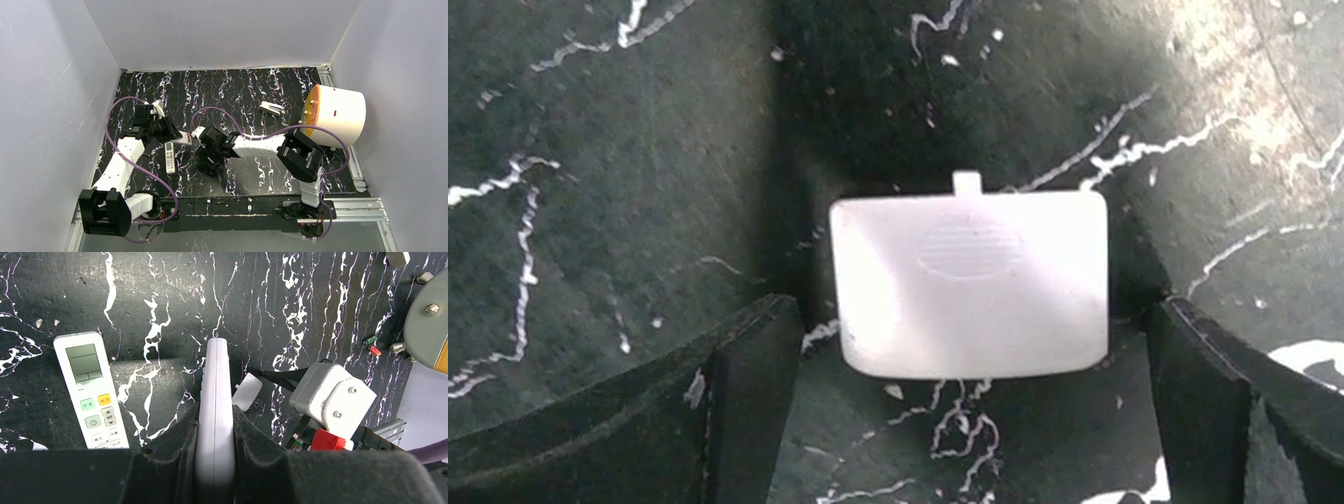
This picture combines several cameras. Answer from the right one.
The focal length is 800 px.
> Estimate the distance between the fingertips and the small white battery cover near (969,283). Report lengths in millimetres.
~8 mm
